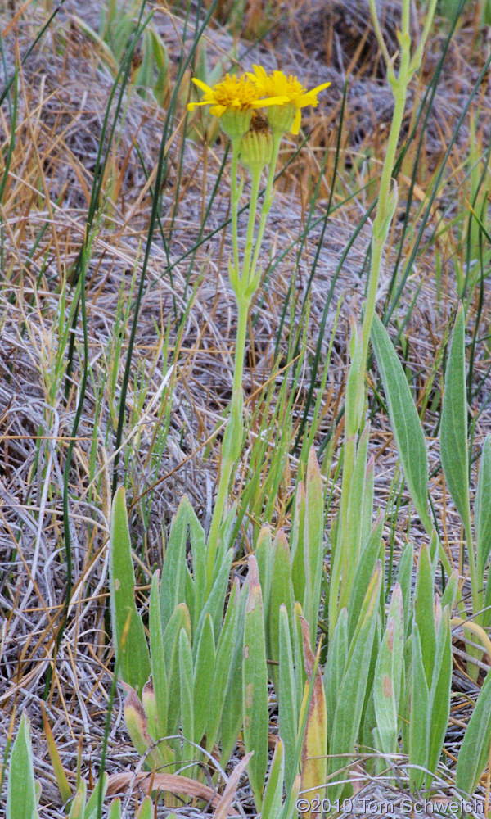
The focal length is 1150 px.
The green leaf blade with vein seen at (457, 425) measures 8 millimeters across.
As far as I can tell, the green stalk seen at (267, 200) is 286 millimeters from the camera.
The lance-shaped green leaf seen at (254, 685) is approximately 6 millimeters in width.
The physical width of the green stalk seen at (267, 200) comes out to 2 millimeters.
Seen from the camera, the green leaf blade with vein seen at (457, 425) lies at a depth of 387 millimeters.
The longest side of the green leaf blade with vein seen at (457, 425) is approximately 76 millimeters.
The object referred to as the lance-shaped green leaf seen at (254, 685) is roughly 67 millimeters long.
